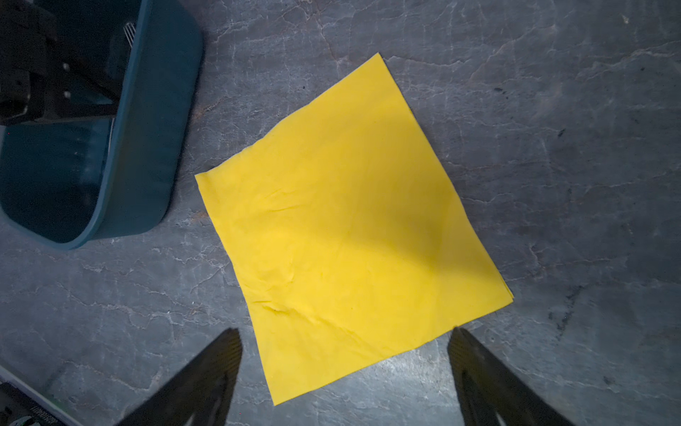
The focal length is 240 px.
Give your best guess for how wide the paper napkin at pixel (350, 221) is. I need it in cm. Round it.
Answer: I'd say 20cm.
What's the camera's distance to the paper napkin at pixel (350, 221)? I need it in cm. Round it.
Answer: The camera is 19cm from the paper napkin at pixel (350, 221).
